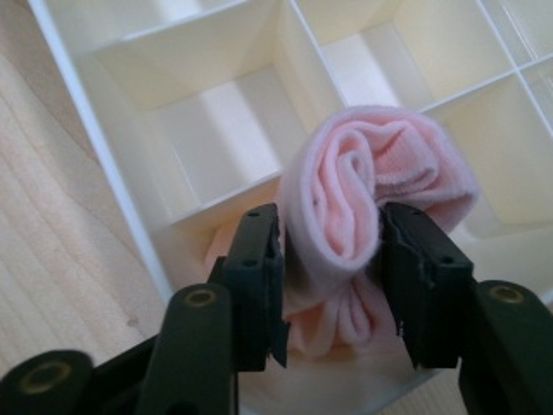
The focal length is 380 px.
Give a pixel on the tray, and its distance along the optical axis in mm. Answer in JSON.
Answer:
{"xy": [220, 137], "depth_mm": 161}

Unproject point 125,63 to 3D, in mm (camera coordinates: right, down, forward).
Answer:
(-48, -47, 124)

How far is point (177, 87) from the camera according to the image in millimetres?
151

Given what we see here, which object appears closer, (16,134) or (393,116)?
(393,116)

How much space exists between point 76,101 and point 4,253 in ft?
0.332

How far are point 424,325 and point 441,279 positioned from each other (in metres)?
0.010

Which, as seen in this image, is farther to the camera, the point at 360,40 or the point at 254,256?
the point at 360,40

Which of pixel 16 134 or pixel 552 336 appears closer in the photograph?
pixel 552 336

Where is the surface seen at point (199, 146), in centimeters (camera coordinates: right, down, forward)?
(-3.2, -2.6, 16.0)

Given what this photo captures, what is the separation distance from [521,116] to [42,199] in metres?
0.185

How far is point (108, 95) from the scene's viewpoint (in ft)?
0.374

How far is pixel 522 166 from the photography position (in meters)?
0.138

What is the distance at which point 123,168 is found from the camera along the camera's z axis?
8.6cm

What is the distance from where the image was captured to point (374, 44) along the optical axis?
0.174 meters

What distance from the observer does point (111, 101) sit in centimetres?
11.4

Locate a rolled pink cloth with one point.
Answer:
(367,182)

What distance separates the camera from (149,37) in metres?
0.117

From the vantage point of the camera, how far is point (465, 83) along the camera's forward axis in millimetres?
148

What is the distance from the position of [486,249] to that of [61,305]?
0.174 meters
